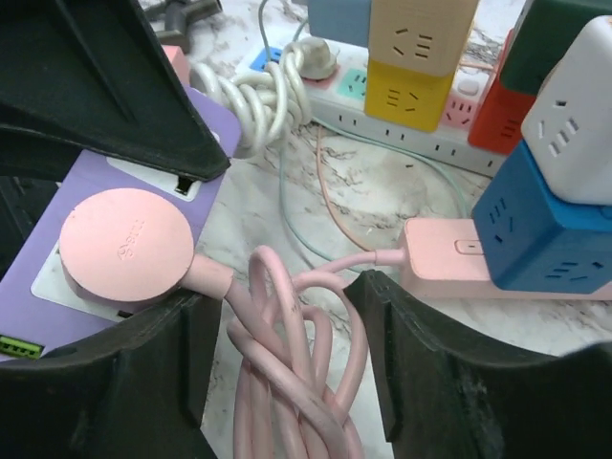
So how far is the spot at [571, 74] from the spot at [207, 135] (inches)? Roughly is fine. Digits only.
6

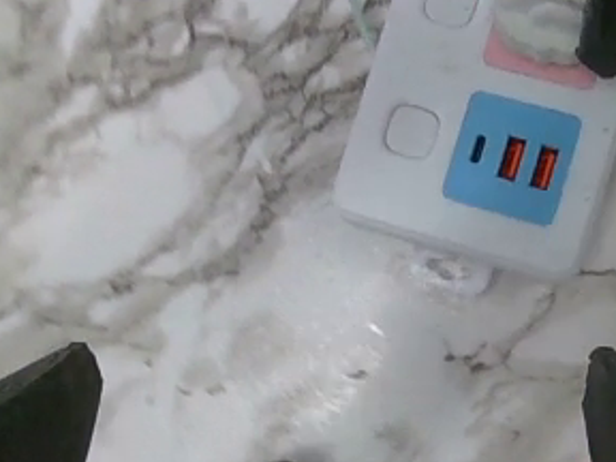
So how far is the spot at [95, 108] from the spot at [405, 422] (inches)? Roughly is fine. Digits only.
7

